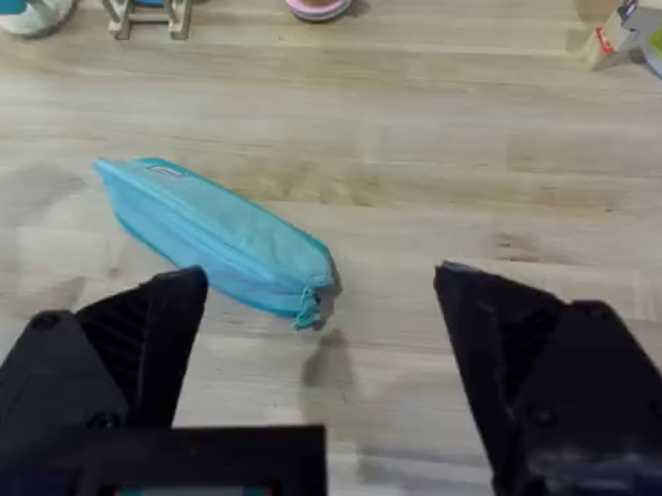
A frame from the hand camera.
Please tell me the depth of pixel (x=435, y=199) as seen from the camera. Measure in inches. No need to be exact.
19 inches.
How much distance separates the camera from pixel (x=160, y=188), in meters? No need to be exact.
0.40 meters.
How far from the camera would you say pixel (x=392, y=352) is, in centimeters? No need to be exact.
45 centimeters.
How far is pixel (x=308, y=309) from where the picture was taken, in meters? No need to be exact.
0.40 meters.
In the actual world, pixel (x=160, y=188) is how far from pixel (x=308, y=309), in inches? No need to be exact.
6 inches.
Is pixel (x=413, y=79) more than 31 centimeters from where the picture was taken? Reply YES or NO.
YES.
